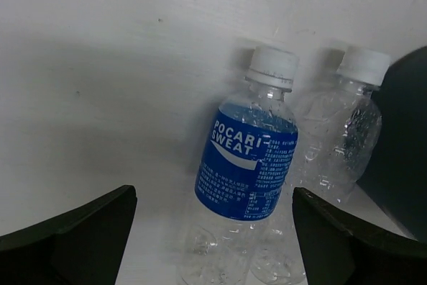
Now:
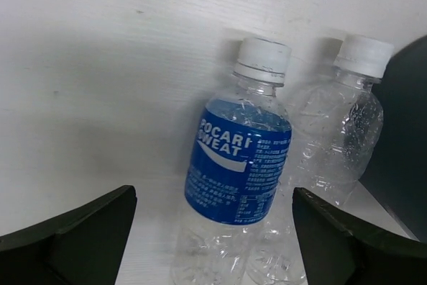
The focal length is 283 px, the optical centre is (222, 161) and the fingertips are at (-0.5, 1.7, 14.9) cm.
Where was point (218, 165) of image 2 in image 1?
[230, 163]
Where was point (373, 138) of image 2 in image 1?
[372, 141]
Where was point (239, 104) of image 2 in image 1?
[249, 108]
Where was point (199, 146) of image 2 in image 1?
[212, 145]
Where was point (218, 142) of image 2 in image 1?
[231, 141]
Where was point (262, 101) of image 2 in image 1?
[272, 105]
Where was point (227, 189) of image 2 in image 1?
[238, 186]
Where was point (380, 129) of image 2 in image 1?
[379, 133]
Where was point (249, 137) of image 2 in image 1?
[260, 138]
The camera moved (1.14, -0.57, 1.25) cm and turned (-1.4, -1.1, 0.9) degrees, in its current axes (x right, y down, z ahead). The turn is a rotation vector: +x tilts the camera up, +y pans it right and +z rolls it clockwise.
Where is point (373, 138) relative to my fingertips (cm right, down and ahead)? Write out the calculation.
In image 1: (372, 141)
Lens distortion: small
Corrected for the turn = (372, 141) rotated by (1.4, 1.1, -0.9) degrees = (379, 131)
Disparity in y = 131 − 138 = -7 px, too small to triangulate
Depth by eye ≈ 20.9 cm
Right of the camera = (x − centre x) × depth / focal length = (373 − 222) × 20.9 / 283 = 11.2 cm
Down from the camera = (y − centre y) × depth / focal length = (138 − 161) × 20.9 / 283 = -1.7 cm
Offset = (right, down, depth) − fingertips = (11.2, -1.7, 20.9) − (-0.5, 1.7, 14.9) = (11.7, -3.4, 6.0) cm
Is that point where the fingertips would close? no
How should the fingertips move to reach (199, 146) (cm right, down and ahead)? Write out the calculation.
In image 1: (212, 145)
Lens distortion: small
Corrected for the turn = (212, 145) rotated by (1.4, 1.1, -0.9) degrees = (217, 138)
Disparity in x = 217 − 199 = 18 px
Pixels from centre = 217 − 222 = -5 px
Depth = (focal length × move right − pixels from centre × move ahead) / disparity = (283 × 1.14 − (-5) × 1.25) / 18 = (322.62 − (-6.25)) / 18 = 328.87 / 18 = 18.3 cm
Right of the camera = (x − centre x) × depth / focal length = (199 − 222) × 18.3 / 283 = -1.5 cm
Down from the camera = (y − centre y) × depth / focal length = (146 − 161) × 18.3 / 283 = -1.0 cm
Offset = (right, down, depth) − fingertips = (-1.5, -1.0, 18.3) − (-0.5, 1.7, 14.9) = (-1.0, -2.7, 3.4) cm
Is that point where the fingertips would close? no
